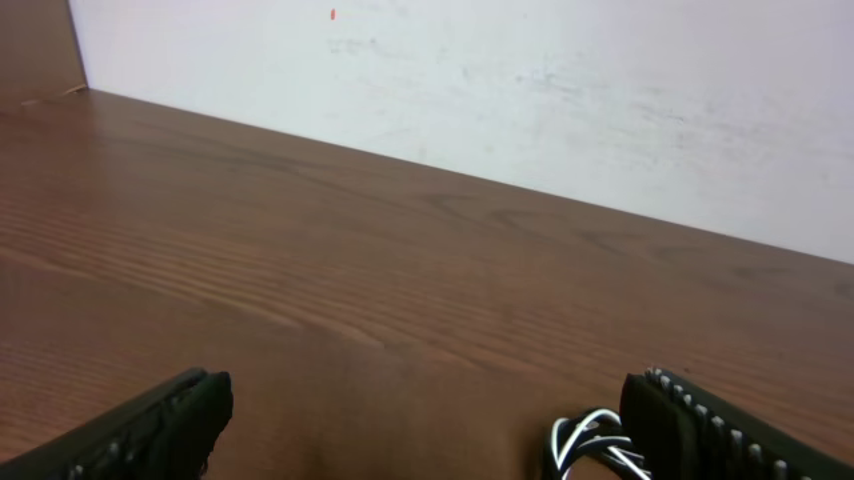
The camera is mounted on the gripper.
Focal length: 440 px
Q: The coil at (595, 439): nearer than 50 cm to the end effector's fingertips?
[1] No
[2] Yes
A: [2] Yes
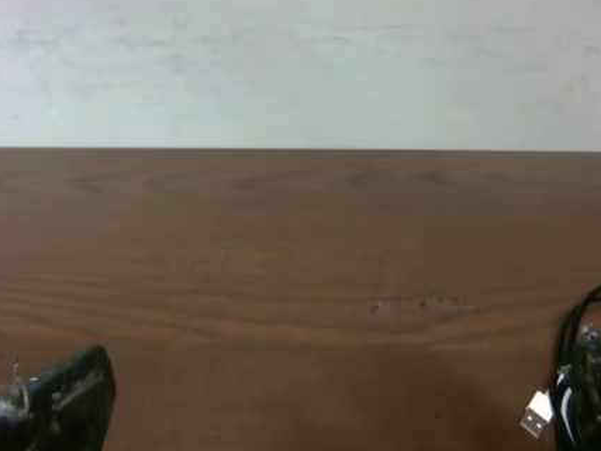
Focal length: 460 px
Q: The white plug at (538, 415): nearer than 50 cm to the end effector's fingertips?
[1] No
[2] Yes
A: [2] Yes
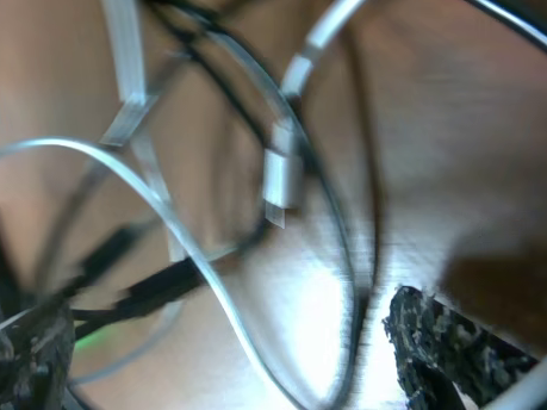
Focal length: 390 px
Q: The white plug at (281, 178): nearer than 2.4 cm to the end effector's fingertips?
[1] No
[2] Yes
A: [1] No
